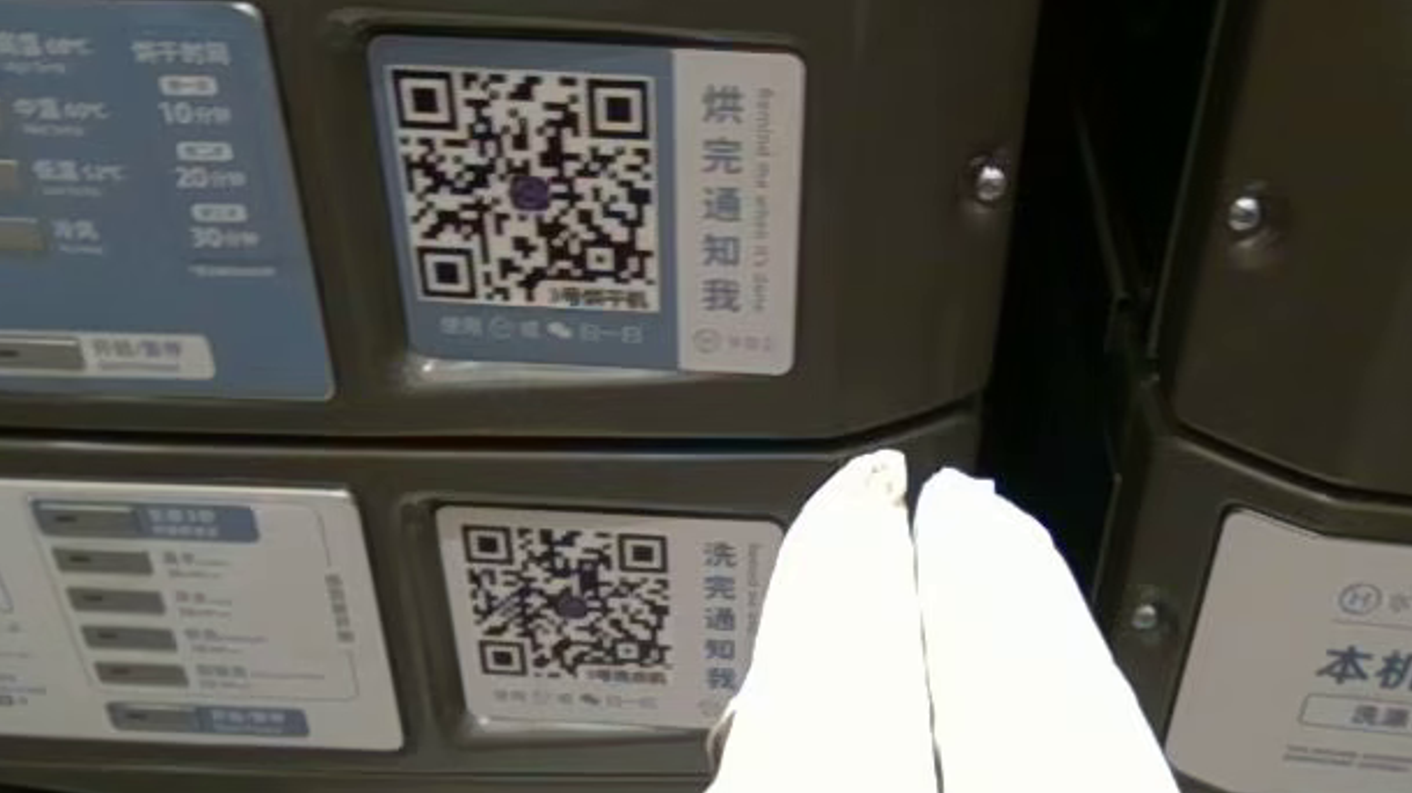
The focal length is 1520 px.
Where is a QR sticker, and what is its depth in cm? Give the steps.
Pixel: (527, 142)
Edge pixels: (401, 185), (656, 192)
Apparent size = √((656 - 401)² + (192 - 185)²) = 255 px
Actual size ≈ 6.1 cm
Depth = focal length × actual size / apparent size = 1520 × 6.1 / 255 = 36.4 cm
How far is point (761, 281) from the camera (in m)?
0.379
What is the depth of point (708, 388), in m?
0.400
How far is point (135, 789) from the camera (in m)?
0.506
